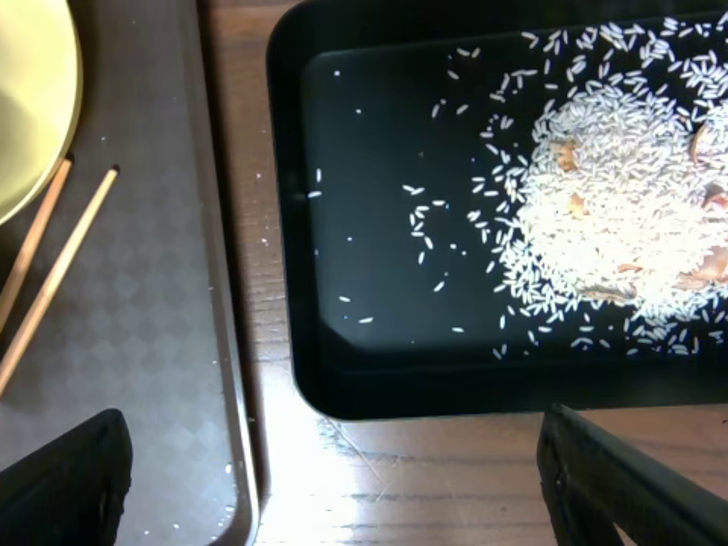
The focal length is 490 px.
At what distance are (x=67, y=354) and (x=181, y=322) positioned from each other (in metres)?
0.069

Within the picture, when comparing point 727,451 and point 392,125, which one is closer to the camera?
point 392,125

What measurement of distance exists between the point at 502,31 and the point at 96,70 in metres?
0.208

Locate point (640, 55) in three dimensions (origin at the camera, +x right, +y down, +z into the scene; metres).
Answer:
(0.134, -0.106, 0.247)

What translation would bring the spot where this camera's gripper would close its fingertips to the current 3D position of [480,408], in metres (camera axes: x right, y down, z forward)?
(0.063, 0.030, 0.145)

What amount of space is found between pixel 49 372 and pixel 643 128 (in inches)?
13.31

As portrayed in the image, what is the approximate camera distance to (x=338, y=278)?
25.8 cm

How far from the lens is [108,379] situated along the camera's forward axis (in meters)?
0.263

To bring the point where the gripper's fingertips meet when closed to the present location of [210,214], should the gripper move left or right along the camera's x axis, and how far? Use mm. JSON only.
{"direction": "left", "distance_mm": 73}

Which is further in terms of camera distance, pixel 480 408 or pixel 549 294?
pixel 549 294

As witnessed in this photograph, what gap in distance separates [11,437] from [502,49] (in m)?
0.340

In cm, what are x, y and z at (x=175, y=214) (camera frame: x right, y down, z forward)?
(-10.0, -3.1, 25.3)

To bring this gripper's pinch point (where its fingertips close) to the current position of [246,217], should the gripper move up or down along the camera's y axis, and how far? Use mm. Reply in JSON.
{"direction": "up", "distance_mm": 64}

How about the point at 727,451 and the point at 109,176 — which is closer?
the point at 109,176

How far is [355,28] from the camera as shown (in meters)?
0.236

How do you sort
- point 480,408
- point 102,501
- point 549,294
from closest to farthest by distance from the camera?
1. point 102,501
2. point 480,408
3. point 549,294

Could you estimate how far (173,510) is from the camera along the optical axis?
10.68 inches

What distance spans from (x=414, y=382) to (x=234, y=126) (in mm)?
164

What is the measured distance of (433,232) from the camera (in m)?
0.256

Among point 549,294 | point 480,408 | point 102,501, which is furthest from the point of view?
point 549,294

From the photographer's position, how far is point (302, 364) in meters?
0.244

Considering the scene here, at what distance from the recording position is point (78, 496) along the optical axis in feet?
0.258

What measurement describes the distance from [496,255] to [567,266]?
1.41 inches

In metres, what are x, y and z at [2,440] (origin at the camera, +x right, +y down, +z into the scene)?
(-0.209, 0.097, 0.266)

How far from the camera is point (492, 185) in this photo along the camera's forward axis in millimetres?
253

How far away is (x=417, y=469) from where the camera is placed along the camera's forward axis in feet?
0.894

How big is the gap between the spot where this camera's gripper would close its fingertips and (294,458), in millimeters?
192
